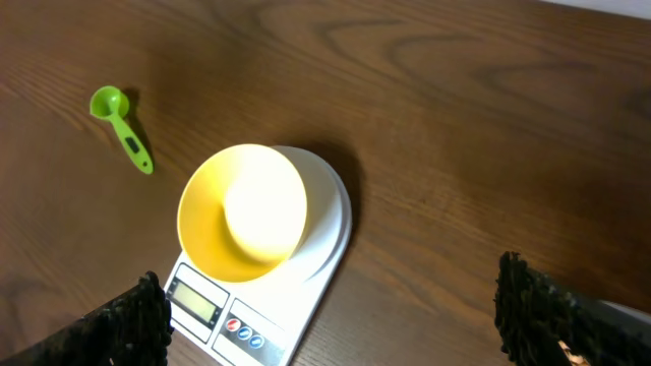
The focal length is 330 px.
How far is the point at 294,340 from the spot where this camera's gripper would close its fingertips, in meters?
0.231

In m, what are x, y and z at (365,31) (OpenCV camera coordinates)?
(0.052, -0.181, 0.397)

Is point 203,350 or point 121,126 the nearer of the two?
point 203,350

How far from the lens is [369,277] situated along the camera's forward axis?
0.317 meters

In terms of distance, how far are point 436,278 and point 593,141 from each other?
19.4cm

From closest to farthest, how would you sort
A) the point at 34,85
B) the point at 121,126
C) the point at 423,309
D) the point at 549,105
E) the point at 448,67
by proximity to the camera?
the point at 423,309
the point at 549,105
the point at 448,67
the point at 121,126
the point at 34,85

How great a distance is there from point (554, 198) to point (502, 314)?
10.60 inches

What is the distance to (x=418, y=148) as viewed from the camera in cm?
34.2

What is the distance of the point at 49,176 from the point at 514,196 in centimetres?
57.7

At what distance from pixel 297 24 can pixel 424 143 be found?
0.229 meters

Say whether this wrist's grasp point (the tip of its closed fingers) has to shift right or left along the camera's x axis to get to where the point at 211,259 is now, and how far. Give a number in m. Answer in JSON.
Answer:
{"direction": "left", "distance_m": 0.098}

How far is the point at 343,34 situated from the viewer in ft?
1.325

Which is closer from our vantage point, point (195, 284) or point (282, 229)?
point (282, 229)

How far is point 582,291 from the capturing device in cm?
27.5

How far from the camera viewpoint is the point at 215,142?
402 mm

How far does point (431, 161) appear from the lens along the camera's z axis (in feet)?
1.098

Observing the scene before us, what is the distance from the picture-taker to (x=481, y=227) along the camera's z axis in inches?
12.07

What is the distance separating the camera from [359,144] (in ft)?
1.173

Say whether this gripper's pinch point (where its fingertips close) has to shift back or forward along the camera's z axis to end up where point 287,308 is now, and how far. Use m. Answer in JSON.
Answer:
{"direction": "forward", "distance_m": 0.210}

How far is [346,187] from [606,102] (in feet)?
0.859

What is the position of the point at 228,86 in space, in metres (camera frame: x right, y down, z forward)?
(-0.120, -0.121, 0.422)

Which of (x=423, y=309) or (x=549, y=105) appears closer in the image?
(x=423, y=309)

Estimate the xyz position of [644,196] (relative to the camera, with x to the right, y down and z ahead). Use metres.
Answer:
(0.279, 0.014, 0.283)

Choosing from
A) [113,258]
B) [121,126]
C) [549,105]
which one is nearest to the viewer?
[549,105]

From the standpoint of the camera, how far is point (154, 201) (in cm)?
40.0

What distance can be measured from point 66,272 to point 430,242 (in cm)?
43.0

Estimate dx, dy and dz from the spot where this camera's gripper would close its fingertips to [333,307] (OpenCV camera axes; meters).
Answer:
(0.010, 0.087, 0.222)
